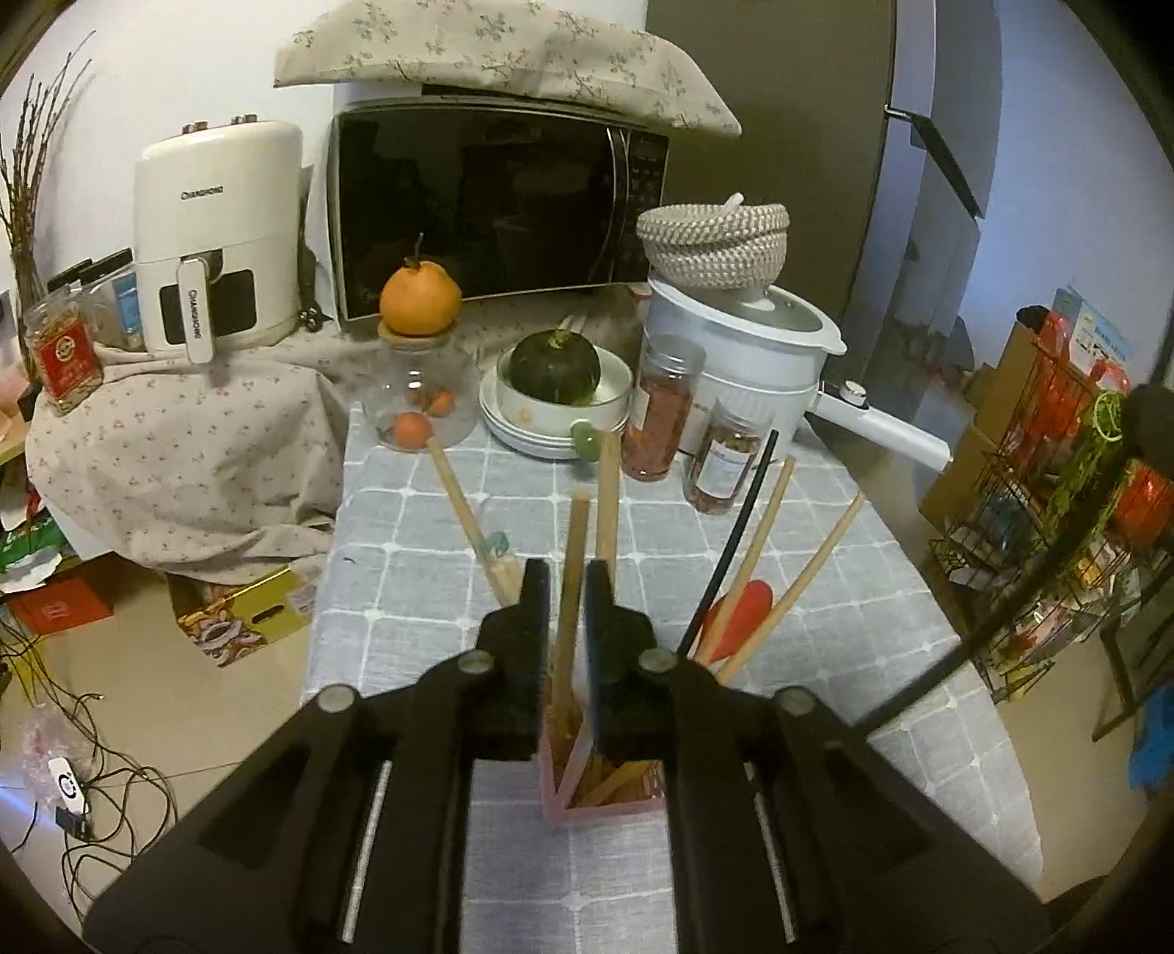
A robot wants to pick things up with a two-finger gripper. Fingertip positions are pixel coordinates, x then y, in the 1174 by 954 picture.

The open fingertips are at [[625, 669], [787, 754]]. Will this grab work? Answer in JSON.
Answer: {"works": false, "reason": "misses"}

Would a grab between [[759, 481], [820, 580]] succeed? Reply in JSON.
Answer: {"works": false, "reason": "finger_hits_object"}

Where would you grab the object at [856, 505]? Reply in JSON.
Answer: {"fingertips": [[721, 506], [841, 565]]}

